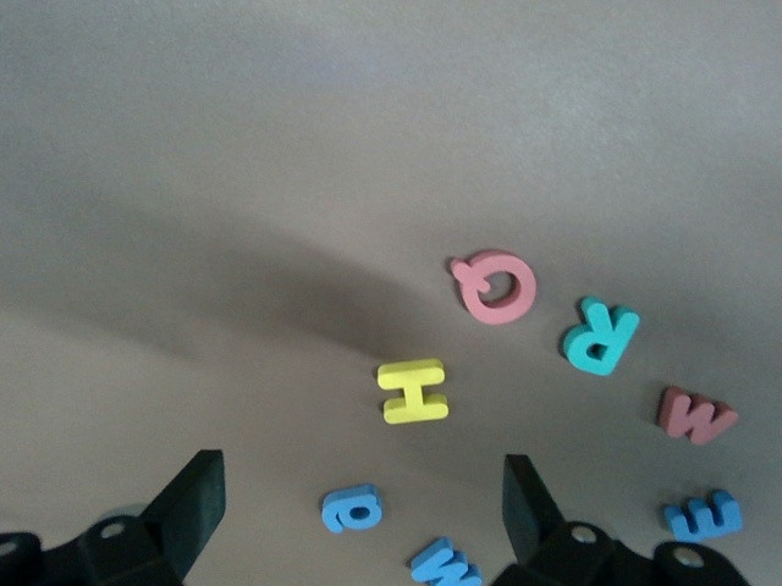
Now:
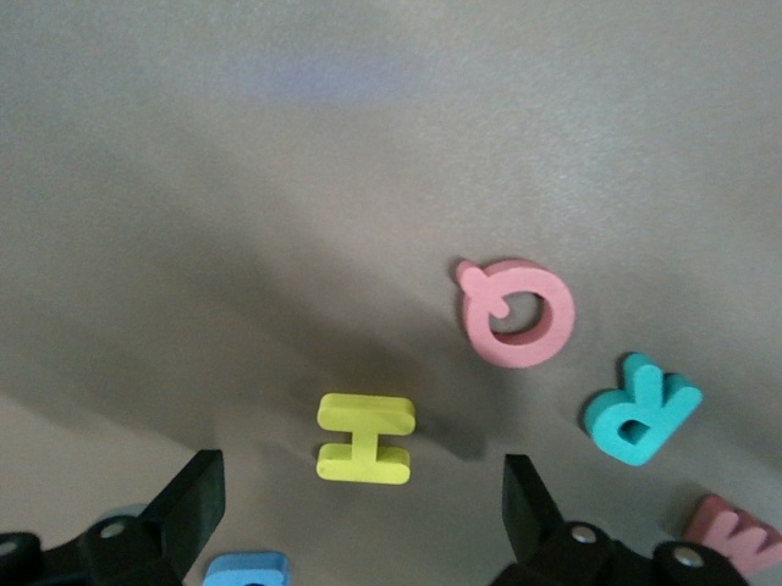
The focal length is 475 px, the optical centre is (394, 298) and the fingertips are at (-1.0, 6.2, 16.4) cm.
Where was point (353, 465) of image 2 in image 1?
[408, 410]
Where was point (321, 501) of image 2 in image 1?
[390, 440]
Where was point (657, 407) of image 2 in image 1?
[610, 331]
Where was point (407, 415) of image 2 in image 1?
[438, 369]
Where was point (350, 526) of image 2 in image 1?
[414, 456]
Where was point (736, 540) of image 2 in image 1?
[693, 415]
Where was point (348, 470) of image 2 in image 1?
[405, 414]
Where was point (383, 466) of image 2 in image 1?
[428, 408]
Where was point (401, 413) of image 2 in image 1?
[433, 369]
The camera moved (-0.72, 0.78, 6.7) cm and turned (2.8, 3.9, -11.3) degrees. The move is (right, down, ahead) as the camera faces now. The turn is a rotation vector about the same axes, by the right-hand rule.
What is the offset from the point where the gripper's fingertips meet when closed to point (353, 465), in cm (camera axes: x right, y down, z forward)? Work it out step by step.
Same point in image 1: (408, 410)
Lens distortion: small
With the camera's turn undone = (408, 410) rotated by (-2.8, -3.9, 11.3) degrees = (351, 432)
Disparity in y = 432 − 465 = -33 px
Pixels from centre = 432 − 298 = 134 px
Depth = (focal length × move down − pixels from centre × move ahead) / disparity = (475 × 0.78 − 134 × 6.7) / (-33) = (370.5 − 897.8) / (-33) = -527.3 / (-33) = 16.0 cm
Right of the camera = (x − centre x) × depth / focal length = (353 − 394) × 16.0 / 475 = -1.4 cm
Down from the camera = (y − centre y) × depth / focal length = (465 − 298) × 16.0 / 475 = 5.6 cm
From the fingertips = (right, down, depth) − fingertips = (-1.4, 5.6, 16.0) − (-1.0, 6.2, 16.4) = (-0.4, -0.6, -0.4) cm
Between the fingers? yes
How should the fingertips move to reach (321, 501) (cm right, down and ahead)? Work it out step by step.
Same point in image 1: (390, 440)
Lens distortion: small
With the camera's turn undone = (390, 440) rotated by (-2.8, -3.9, 11.3) degrees = (327, 459)
Disparity in y = 459 − 501 = -42 px
Pixels from centre = 459 − 298 = 161 px
Depth = (focal length × move down − pixels from centre × move ahead) / disparity = (475 × 0.78 − 161 × 6.7) / (-42) = (370.5 − 1078.7) / (-42) = -708.2 / (-42) = 16.9 cm
Right of the camera = (x − centre x) × depth / focal length = (321 − 394) × 16.9 / 475 = -2.6 cm
Down from the camera = (y − centre y) × depth / focal length = (501 − 298) × 16.9 / 475 = 7.2 cm
From the fingertips = (right, down, depth) − fingertips = (-2.6, 7.2, 16.9) − (-1.0, 6.2, 16.4) = (-1.6, 1.0, 0.5) cm
Between the fingers? maybe
